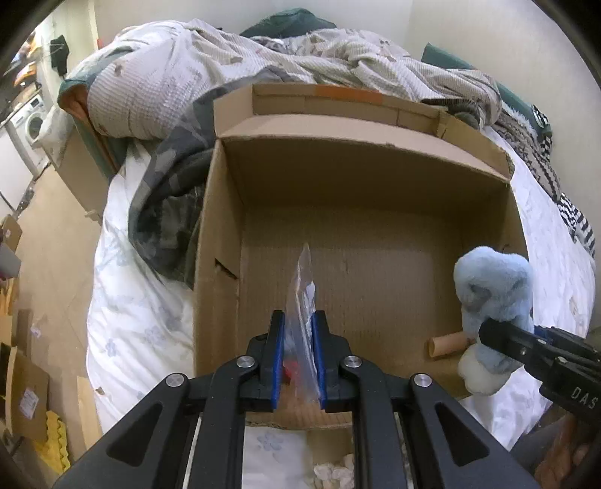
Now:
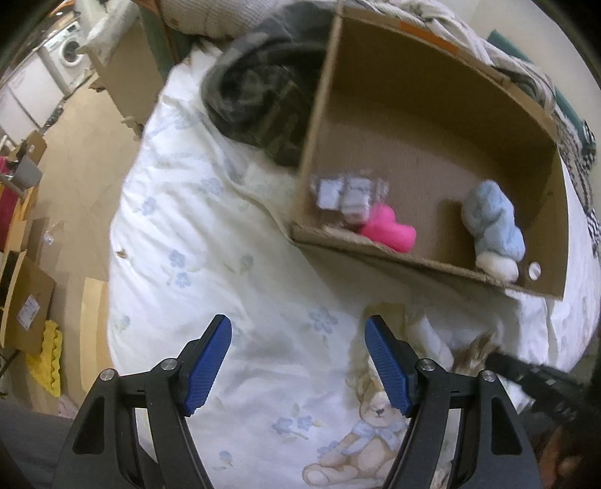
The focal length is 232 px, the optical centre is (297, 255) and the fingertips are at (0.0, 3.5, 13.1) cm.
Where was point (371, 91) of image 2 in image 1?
[286, 199]
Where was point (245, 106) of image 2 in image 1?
[164, 249]
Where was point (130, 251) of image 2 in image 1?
[106, 389]
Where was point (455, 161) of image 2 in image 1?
[391, 247]
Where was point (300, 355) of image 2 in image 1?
[260, 467]
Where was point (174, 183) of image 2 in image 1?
[124, 330]
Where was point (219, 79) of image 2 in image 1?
[135, 225]
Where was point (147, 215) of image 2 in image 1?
[111, 357]
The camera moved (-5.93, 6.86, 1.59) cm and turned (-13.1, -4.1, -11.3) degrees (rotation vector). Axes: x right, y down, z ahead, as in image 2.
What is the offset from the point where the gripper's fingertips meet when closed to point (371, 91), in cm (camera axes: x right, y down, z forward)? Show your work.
Same point in image 1: (286, 199)
Lens distortion: too large to triangulate
Depth ≈ 19.4 cm
Right of the camera ≈ 7.9 cm
Down from the camera ≈ -17.6 cm
From the fingertips = (right, down, depth) − fingertips = (7.9, -17.6, 19.4) − (0.0, 3.5, 13.1) = (7.9, -21.1, 6.3) cm
Between the fingers? no
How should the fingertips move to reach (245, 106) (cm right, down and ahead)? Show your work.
Same point in image 1: (164, 249)
Lens distortion: too large to triangulate
Depth ≈ 19.0 cm
Right of the camera ≈ -5.2 cm
Down from the camera ≈ -14.8 cm
From the fingertips = (right, down, depth) − fingertips = (-5.2, -14.8, 19.0) − (0.0, 3.5, 13.1) = (-5.2, -18.3, 5.9) cm
Between the fingers? no
